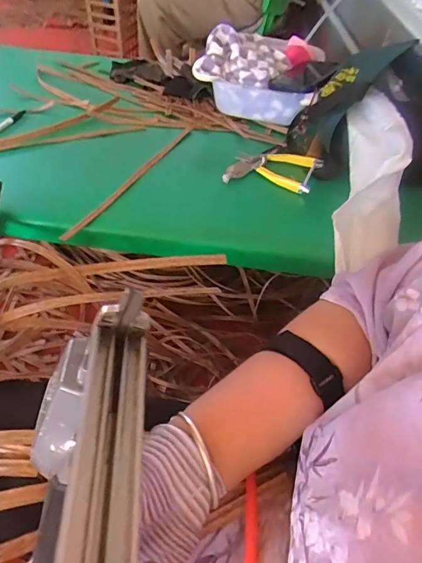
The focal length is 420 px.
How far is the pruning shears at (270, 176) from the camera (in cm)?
63.5
